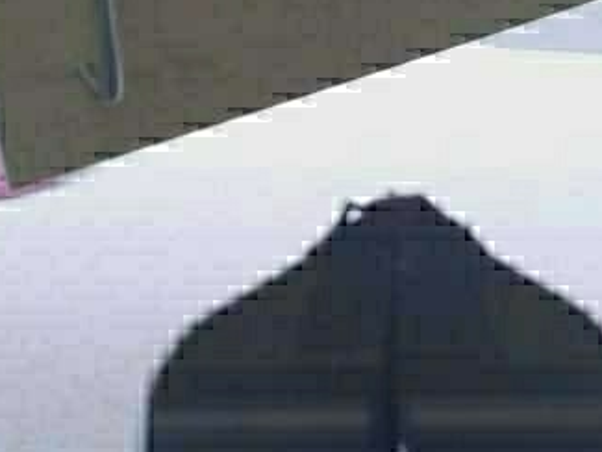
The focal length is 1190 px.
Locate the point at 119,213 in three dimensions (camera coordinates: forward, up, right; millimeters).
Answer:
(837, 8, -123)

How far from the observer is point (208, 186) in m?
0.861

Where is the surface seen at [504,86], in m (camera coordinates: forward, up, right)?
(0.961, 0.113, 0.164)

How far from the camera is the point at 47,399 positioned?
2.360 ft

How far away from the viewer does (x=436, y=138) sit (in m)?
0.908

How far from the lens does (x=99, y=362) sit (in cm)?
74.0

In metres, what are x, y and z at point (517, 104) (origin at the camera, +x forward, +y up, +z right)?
(0.944, 0.097, 0.172)

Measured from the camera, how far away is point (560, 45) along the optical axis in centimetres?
98.2

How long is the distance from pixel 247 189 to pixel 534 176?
0.696 ft

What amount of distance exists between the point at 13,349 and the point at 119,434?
0.093m

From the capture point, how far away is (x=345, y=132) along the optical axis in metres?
0.910

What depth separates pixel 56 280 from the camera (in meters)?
0.789

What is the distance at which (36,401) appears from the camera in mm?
718

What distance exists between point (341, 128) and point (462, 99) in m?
0.106

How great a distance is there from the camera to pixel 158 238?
0.820 meters

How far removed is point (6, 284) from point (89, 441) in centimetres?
13.9
